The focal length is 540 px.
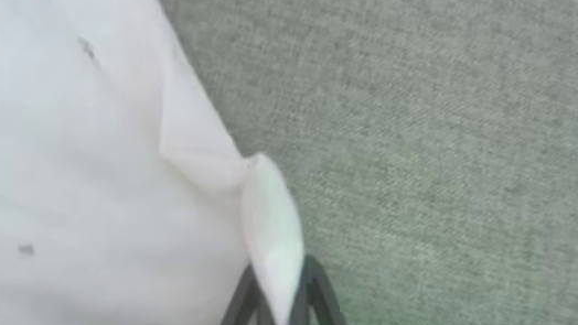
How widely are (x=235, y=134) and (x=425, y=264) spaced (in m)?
0.050

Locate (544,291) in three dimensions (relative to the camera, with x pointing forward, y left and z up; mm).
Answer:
(124, -58, -29)

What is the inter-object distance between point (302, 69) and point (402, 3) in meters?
0.032

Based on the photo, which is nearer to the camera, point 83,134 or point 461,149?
point 83,134

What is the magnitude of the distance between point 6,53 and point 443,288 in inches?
3.99

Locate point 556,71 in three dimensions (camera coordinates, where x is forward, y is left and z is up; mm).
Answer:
(140, -67, 23)

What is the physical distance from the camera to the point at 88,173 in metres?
0.099

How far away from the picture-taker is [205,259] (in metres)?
0.099

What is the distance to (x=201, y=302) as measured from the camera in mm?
98

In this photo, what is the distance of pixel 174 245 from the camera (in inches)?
3.89

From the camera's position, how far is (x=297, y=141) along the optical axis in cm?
12.1

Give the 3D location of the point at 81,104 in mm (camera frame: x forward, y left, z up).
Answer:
(101, 39, 11)

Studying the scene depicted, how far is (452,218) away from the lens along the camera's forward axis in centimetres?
12.4

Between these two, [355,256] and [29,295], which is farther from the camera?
[355,256]

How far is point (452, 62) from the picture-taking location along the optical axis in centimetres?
13.4

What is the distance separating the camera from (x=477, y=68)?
0.135 metres

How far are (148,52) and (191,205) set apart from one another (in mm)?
32

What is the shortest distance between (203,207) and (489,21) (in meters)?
0.088

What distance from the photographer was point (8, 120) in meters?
0.098

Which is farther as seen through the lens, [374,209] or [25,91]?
[374,209]
